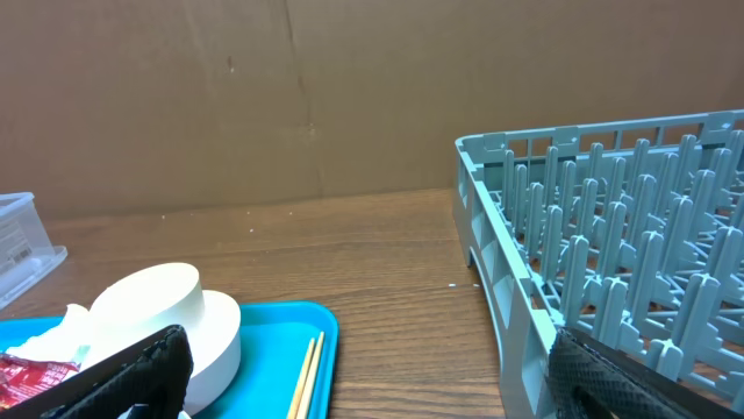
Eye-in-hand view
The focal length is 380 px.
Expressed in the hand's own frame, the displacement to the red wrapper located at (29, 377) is 11.3 inches to the left, 7.5 inches down and 6.0 inches forward.
